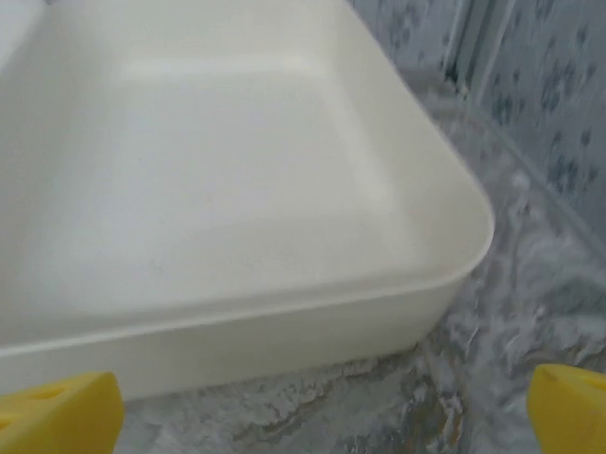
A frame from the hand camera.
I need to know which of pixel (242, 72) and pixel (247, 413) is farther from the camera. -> pixel (242, 72)
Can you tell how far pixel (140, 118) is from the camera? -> about 14.5 inches
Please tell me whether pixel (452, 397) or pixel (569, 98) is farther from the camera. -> pixel (569, 98)
